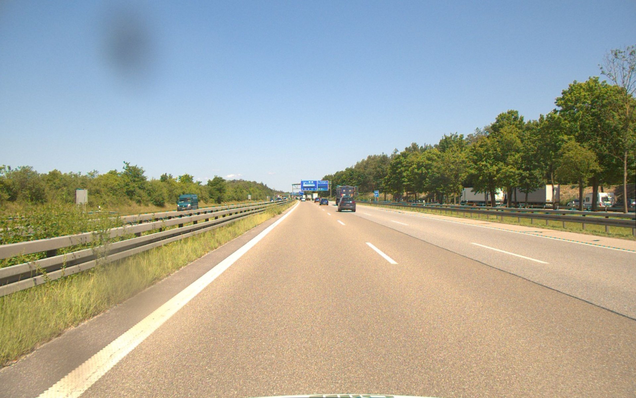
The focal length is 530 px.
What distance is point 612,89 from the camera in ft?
156

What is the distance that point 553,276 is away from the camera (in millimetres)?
10364

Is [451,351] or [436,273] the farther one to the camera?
[436,273]

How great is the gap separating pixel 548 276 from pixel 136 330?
784 cm

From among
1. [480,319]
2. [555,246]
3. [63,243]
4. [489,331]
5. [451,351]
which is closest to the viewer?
[451,351]

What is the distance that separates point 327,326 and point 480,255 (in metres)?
8.83

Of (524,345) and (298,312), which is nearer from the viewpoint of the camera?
(524,345)

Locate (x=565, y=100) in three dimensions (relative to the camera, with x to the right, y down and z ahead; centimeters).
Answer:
(2265, -847, 4995)

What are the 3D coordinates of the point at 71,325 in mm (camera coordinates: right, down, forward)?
(-2911, 1432, 6187)

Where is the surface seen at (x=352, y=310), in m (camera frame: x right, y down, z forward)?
(0.39, 1.48, 7.20)

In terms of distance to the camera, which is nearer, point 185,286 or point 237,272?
point 185,286

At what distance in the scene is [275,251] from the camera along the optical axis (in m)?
14.7

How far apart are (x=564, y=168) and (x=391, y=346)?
4215 centimetres

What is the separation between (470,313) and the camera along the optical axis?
7.07 metres

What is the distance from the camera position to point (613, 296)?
27.1 ft

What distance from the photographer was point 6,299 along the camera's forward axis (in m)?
5.91

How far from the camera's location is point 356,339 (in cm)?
577

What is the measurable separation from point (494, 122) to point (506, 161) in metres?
5.77

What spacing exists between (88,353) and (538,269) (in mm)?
9230

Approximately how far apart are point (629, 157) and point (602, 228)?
88.1ft

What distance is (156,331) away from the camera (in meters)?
5.96

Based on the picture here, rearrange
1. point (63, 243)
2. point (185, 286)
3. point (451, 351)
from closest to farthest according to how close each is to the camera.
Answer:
point (451, 351), point (63, 243), point (185, 286)

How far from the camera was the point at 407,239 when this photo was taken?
1893cm
